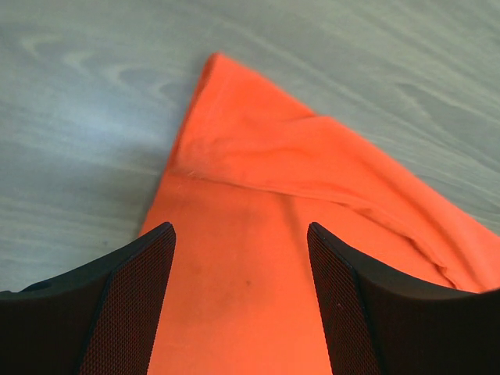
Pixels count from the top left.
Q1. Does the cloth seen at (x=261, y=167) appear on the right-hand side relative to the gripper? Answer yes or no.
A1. Yes

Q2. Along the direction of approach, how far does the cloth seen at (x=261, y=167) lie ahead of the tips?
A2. 3.0 inches

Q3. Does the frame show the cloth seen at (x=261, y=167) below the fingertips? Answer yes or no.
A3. No

